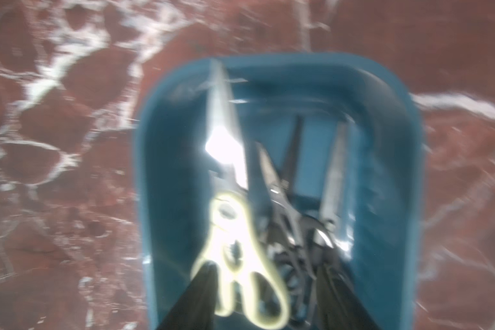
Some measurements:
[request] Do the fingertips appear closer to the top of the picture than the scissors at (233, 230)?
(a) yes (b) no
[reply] b
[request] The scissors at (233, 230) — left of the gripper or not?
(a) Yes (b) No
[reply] a
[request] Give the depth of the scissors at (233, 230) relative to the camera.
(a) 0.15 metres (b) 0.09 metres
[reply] a
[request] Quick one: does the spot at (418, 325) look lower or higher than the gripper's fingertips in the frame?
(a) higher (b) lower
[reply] b
